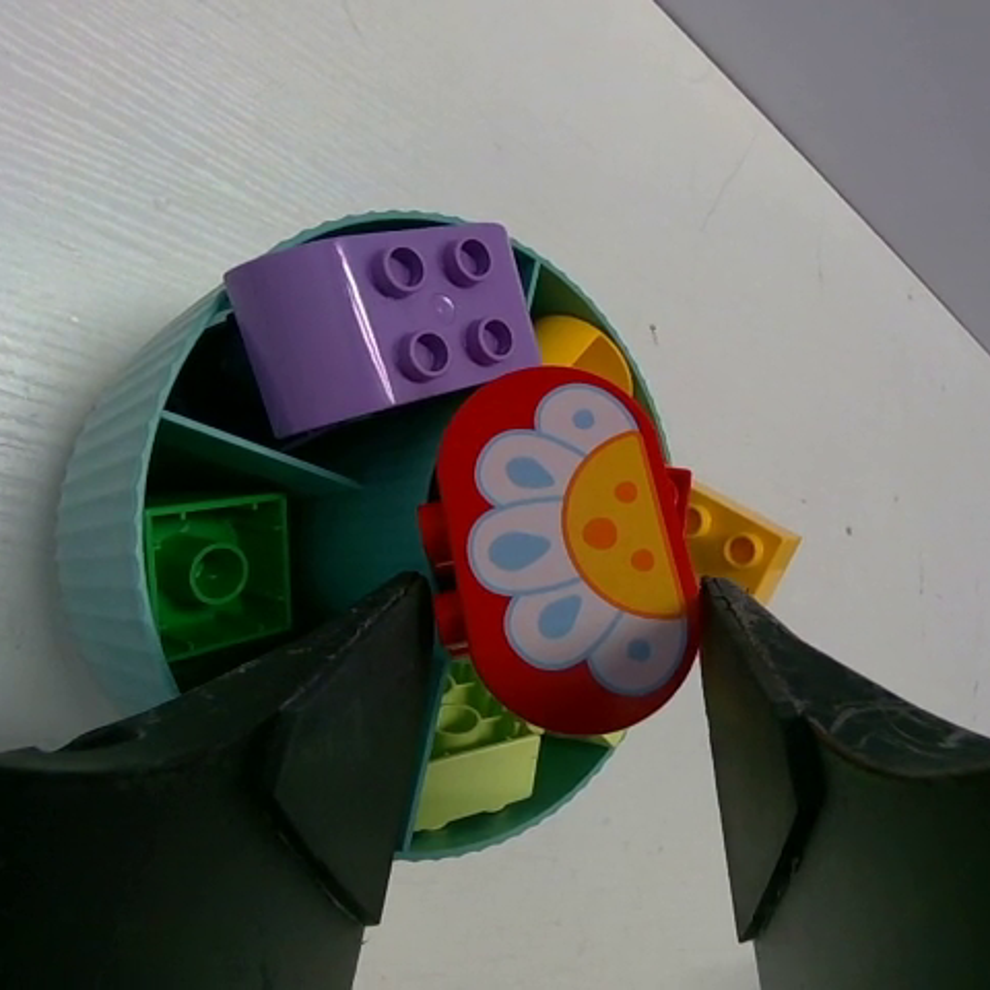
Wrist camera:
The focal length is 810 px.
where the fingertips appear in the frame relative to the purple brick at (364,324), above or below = below
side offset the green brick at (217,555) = 7.5 cm to the left
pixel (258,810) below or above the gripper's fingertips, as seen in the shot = below
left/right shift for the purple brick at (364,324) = 3.6 cm to the left
